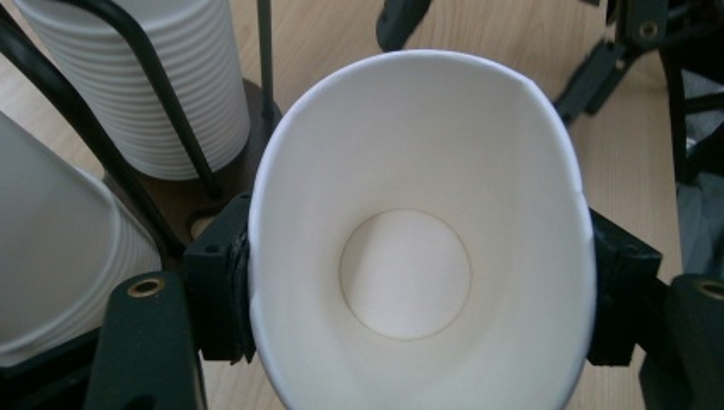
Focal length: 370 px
the paper cup @ <410, 257> depth (from camera) ... 0.15 meters
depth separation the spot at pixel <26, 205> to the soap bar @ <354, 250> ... no soap bar in this image
